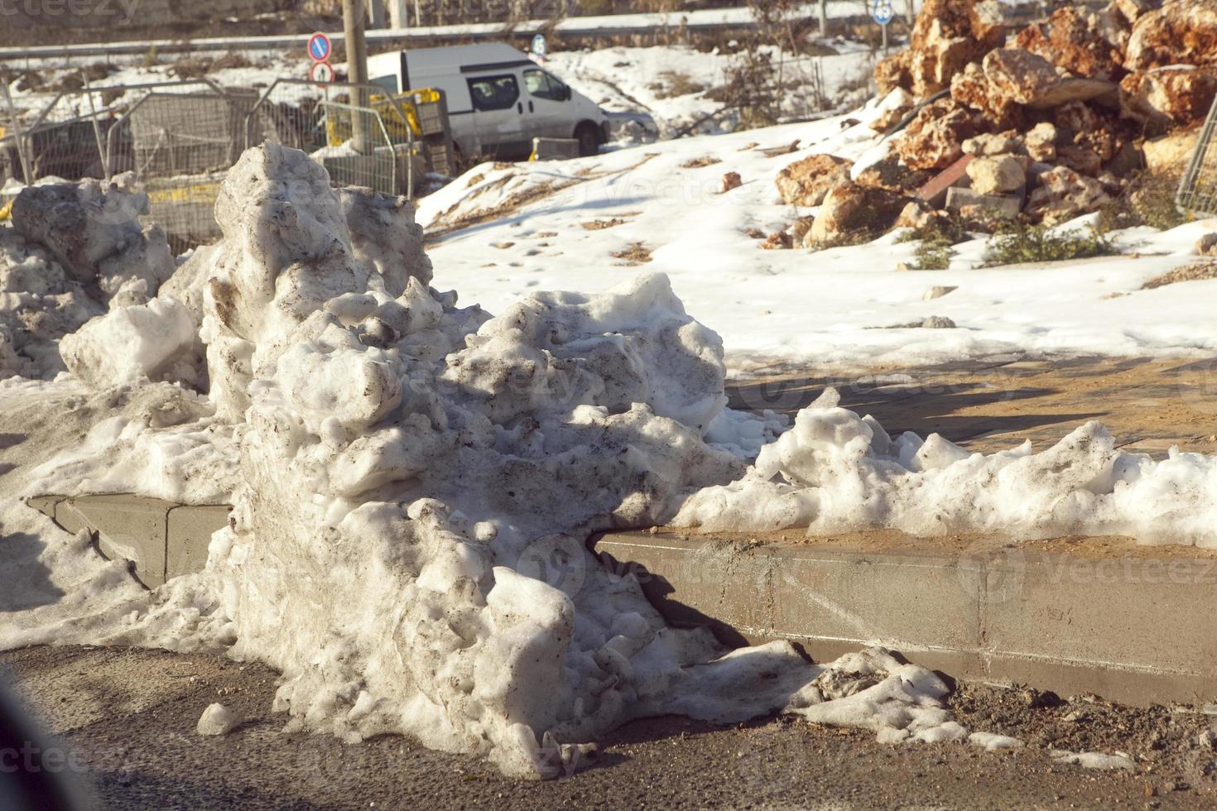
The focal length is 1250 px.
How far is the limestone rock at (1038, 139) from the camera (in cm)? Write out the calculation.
Endpoints: (1040, 122), (1040, 162)
Real span ≈ 33.0 cm
Apparent span = 162 - 122 = 40 px
Distance from the camera = focal length · real span / apparent span = 1250 · 33.0 / 40 = 1031.2 cm
